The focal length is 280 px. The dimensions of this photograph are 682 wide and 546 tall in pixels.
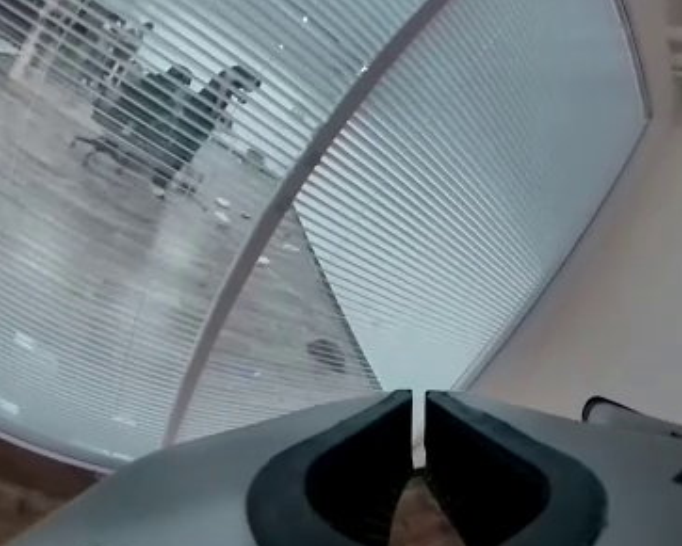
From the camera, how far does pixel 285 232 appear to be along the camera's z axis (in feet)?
2.196

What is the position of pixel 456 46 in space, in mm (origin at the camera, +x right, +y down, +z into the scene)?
(250, -558, 531)

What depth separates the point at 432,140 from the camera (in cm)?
64.6

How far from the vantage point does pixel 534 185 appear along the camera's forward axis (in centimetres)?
80.1

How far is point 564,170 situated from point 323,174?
899 millimetres

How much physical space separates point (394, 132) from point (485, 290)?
2.276 feet

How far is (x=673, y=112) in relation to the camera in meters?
0.772

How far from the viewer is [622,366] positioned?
0.869 meters

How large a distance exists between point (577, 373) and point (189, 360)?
5.169 feet

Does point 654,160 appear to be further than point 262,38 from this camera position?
Yes

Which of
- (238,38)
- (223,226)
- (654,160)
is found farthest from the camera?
(654,160)

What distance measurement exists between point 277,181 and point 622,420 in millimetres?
651

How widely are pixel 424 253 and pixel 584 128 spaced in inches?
32.39

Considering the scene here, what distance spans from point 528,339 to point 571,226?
66.0 cm

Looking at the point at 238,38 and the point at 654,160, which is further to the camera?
the point at 654,160

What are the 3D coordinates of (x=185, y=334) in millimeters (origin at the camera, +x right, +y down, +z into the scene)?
(-398, 155, 718)

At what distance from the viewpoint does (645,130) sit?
802 millimetres

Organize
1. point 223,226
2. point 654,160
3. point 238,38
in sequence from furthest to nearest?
1. point 654,160
2. point 223,226
3. point 238,38

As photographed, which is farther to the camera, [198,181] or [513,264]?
[513,264]

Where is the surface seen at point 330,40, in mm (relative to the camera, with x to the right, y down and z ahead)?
(-47, -466, 485)

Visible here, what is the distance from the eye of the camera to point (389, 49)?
0.509 m

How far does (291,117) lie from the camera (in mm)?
550

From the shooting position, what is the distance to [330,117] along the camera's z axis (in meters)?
0.565
